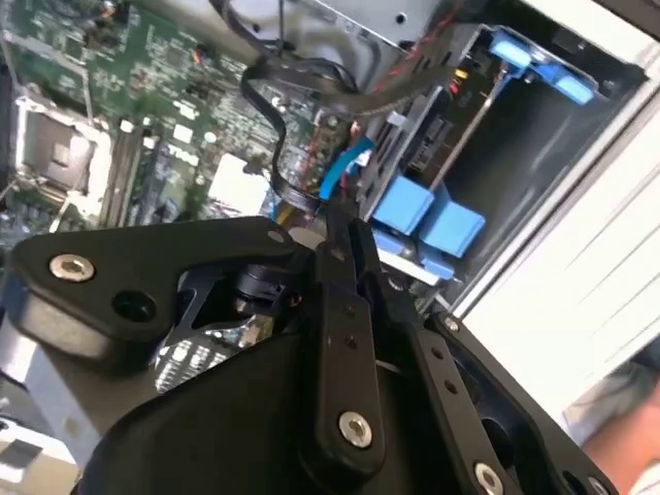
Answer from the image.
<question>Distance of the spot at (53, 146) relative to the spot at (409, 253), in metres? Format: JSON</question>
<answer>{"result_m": 0.331}</answer>
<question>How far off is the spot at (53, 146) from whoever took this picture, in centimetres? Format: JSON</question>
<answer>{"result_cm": 35.8}</answer>
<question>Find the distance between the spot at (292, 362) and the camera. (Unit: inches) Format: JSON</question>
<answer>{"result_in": 3.2}</answer>
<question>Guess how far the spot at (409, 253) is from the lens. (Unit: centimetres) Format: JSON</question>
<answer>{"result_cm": 22.7}</answer>
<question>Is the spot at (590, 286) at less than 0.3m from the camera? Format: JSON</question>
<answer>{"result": false}</answer>
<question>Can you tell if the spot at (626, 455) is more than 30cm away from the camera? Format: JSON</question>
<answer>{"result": true}</answer>
